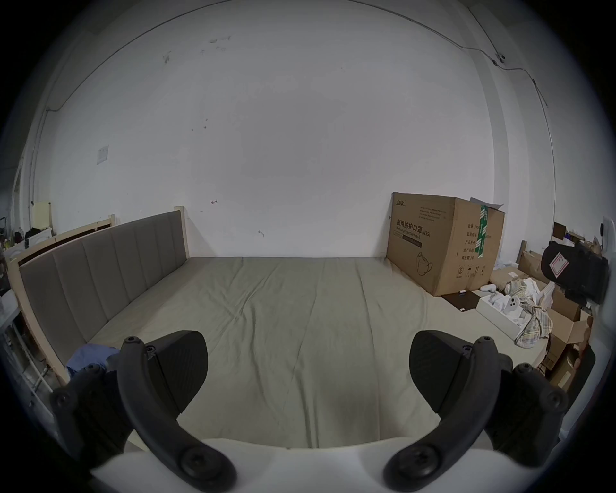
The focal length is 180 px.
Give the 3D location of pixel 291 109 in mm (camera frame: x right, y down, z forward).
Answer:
(-110, -920, 991)

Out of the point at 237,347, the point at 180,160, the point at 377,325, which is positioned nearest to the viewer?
the point at 237,347

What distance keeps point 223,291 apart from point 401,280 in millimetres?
935

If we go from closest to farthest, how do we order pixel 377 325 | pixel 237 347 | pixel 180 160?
1. pixel 237 347
2. pixel 377 325
3. pixel 180 160

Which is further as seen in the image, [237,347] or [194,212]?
[194,212]

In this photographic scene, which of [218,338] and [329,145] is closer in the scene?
[218,338]

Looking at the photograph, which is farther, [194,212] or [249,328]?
[194,212]

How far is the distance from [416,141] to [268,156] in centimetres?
112.3

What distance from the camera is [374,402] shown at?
0.30 m

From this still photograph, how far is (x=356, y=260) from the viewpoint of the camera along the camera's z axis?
1.25 m

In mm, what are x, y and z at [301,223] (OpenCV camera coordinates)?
(-49, -158, 1220)

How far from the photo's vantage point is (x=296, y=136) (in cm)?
105.1

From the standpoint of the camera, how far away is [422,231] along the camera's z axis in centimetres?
89.5

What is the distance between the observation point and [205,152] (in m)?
1.01

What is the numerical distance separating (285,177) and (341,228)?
0.52 m

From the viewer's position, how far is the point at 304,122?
3.368 ft

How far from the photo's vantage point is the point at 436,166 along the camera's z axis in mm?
1157

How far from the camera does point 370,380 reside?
1.211 feet

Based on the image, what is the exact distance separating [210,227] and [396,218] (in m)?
1.31

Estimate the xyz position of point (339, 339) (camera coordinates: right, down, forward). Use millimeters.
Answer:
(100, 290, 524)

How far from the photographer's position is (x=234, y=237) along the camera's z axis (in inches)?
47.39

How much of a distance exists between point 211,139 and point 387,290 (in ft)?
4.65

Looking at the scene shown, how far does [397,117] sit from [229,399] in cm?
174.8
